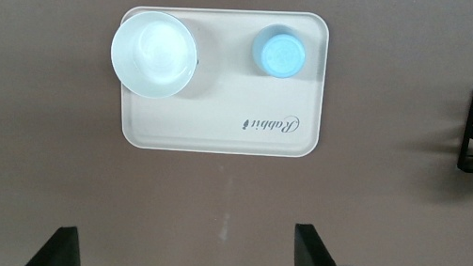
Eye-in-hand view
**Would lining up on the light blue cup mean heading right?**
Yes

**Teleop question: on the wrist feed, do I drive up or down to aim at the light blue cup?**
Up

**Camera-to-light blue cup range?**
456 mm

